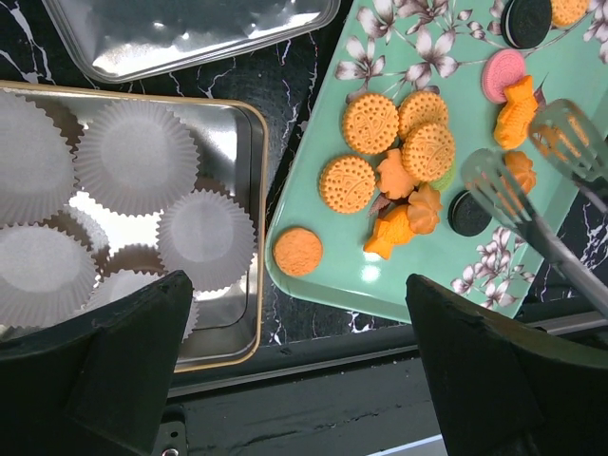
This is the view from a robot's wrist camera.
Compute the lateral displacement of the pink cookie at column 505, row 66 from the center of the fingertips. 17.7 cm to the right.
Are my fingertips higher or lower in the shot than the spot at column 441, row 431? Higher.
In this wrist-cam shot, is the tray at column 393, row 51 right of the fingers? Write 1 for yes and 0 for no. 1
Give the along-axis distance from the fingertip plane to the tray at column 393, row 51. 21.9 cm.
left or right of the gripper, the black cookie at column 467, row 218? Right.
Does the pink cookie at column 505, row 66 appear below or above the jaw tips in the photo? Above.
